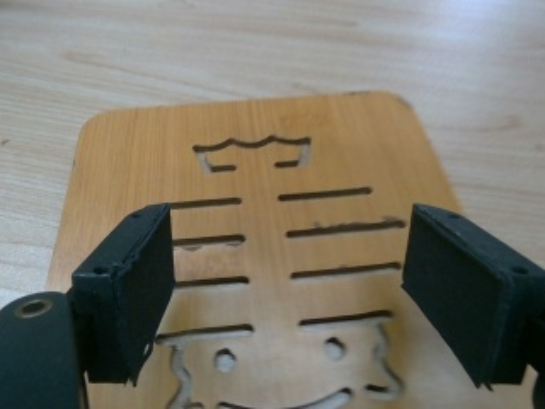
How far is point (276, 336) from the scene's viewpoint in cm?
11.0

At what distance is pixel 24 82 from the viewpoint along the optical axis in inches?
6.67

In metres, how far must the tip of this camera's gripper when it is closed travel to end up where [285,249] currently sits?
0.015

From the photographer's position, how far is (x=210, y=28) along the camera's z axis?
0.646 ft

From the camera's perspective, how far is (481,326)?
6.9cm

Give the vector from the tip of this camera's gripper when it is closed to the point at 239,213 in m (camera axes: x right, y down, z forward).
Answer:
(-0.016, -0.003, 0.019)

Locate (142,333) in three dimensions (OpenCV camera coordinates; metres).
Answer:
(-0.026, 0.025, 0.071)

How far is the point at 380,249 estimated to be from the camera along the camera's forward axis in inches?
4.92

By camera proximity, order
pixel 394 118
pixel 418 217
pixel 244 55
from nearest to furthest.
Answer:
pixel 418 217, pixel 394 118, pixel 244 55

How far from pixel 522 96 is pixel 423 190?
85 millimetres

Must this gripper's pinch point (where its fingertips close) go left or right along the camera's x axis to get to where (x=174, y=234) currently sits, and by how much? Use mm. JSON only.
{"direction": "left", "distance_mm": 38}

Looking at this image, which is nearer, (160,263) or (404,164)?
(160,263)

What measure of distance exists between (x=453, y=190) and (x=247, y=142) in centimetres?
8.1

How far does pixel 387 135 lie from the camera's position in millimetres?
153

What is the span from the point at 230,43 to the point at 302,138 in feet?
0.248

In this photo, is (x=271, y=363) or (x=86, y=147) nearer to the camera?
(x=271, y=363)

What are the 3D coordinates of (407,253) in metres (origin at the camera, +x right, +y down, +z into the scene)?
(0.034, 0.012, 0.094)

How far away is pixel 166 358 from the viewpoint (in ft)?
0.342

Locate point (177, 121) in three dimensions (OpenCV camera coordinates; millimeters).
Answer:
(-40, -35, 156)

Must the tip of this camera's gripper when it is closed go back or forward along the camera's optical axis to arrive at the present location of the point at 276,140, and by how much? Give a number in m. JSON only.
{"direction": "forward", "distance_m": 0.039}

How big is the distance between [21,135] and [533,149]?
0.699 feet

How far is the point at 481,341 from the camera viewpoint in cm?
6.9

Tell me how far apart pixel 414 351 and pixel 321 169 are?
70 millimetres

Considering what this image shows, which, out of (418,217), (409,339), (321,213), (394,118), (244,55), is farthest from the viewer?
(244,55)

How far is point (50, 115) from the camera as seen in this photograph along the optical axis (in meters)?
0.158

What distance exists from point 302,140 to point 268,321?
0.244 ft

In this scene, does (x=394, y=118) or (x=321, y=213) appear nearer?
(x=321, y=213)
